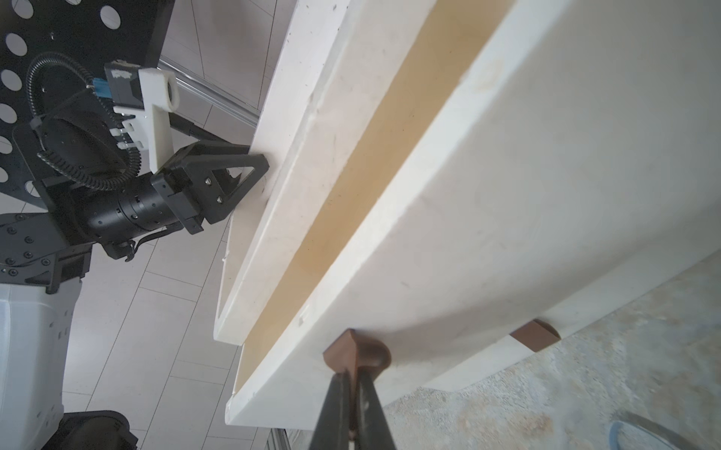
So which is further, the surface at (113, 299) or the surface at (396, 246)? The surface at (113, 299)
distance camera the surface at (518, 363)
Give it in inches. 9.3in
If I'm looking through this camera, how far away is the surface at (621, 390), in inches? 6.9in
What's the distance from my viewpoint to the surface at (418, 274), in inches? 2.8in
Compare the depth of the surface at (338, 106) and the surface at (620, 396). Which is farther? The surface at (620, 396)
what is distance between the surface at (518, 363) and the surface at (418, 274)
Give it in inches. 9.4in
